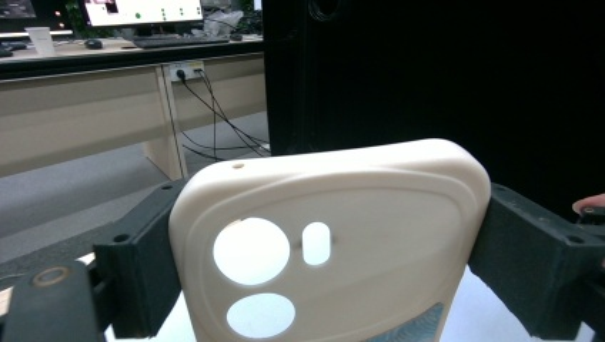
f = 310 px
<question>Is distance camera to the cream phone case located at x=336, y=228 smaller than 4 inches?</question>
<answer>Yes.</answer>
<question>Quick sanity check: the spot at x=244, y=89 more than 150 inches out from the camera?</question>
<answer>No.</answer>
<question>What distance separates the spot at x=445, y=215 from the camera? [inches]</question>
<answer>Approximately 3.2 inches.</answer>
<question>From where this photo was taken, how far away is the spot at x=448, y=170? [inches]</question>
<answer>Approximately 3.0 inches.</answer>
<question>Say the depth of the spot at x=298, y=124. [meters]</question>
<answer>Approximately 1.481 meters.</answer>
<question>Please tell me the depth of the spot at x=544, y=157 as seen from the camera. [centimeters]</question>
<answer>Approximately 84.6 centimeters.</answer>
